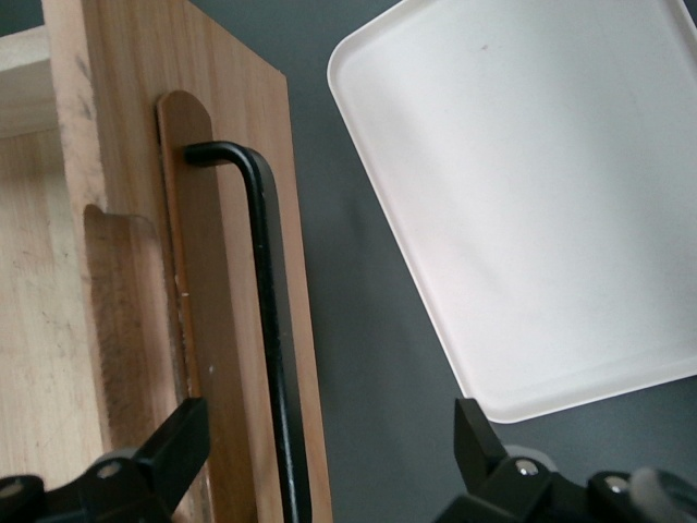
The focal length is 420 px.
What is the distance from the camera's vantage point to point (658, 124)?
1.077 ft

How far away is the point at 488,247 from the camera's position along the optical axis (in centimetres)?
37.5

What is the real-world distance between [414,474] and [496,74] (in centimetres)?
38.4

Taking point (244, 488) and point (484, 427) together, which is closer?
point (484, 427)

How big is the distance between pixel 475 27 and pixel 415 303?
0.25m

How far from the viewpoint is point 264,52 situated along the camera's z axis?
425 mm

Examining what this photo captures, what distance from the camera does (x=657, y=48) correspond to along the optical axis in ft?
1.06

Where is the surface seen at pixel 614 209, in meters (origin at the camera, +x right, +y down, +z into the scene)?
(0.215, -0.043, 0.343)

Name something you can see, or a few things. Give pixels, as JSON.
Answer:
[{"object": "black wire handle", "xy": [272, 348]}]

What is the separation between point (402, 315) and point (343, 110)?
0.20 m

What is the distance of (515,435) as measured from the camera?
1.264 ft

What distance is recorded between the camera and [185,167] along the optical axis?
15.6 cm

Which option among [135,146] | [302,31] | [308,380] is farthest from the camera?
[302,31]

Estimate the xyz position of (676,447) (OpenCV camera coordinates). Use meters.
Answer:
(0.268, 0.154, 0.345)

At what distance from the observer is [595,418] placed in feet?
1.19

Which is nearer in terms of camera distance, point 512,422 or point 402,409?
point 512,422

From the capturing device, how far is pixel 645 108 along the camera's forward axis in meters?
0.33

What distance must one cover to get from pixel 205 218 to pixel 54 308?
172 mm
